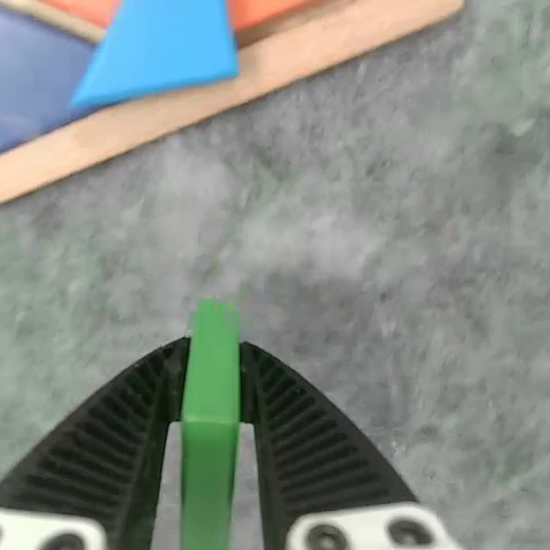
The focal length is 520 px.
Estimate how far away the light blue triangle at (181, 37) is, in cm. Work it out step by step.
True span: about 2.7 cm
Opposite edges: (92, 57), (231, 27)
Span in the image = sqrt((231 - 92)^2 + (57 - 27)^2) = 142 px
Depth = focal length * true span / span in the image = 520 * 2.7 / 142 = 9.9 cm
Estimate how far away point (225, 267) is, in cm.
13.8
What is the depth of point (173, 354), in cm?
11.9
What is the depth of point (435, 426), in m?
0.16
